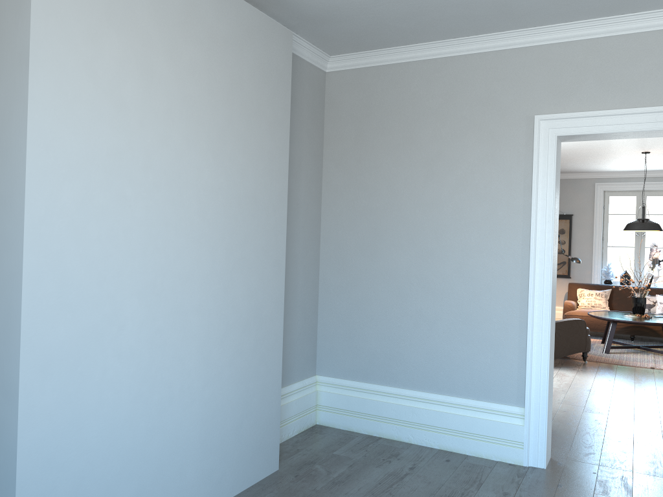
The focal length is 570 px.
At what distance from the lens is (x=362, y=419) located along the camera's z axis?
4119mm

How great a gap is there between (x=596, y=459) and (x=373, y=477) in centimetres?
154

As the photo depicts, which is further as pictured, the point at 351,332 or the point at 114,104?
the point at 351,332

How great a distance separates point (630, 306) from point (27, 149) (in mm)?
9361

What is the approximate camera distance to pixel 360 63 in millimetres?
4181

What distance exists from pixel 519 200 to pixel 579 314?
6.06 metres

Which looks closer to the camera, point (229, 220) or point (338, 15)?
point (229, 220)

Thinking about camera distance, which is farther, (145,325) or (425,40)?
(425,40)

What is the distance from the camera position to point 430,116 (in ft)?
13.0

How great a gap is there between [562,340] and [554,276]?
3.47 metres

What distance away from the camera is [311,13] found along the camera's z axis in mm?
3468

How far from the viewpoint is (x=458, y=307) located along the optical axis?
3849 mm

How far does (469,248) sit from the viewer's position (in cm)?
382

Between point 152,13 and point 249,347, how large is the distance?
172 cm

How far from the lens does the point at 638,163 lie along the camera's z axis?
8810mm

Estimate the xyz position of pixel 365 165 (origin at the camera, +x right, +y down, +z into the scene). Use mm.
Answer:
(248, -574, 4184)

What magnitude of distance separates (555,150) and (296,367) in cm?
226

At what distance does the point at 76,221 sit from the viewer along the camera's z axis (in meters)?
2.14

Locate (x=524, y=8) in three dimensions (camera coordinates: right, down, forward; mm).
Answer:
(1102, -1354, 3284)

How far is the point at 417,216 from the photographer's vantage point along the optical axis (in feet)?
13.1

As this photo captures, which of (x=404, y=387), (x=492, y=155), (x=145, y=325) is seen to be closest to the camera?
(x=145, y=325)

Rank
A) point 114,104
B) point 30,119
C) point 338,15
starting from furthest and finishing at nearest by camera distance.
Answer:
point 338,15 → point 114,104 → point 30,119

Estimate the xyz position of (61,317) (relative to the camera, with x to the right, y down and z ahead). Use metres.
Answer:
(-0.98, 0.27, 2.10)
